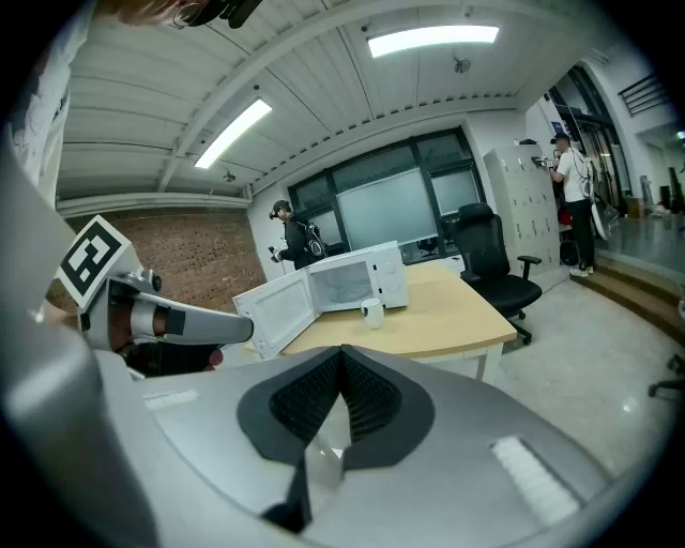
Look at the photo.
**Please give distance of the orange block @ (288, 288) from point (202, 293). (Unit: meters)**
No orange block visible

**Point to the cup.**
(371, 311)

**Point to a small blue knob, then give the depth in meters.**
Not in this picture

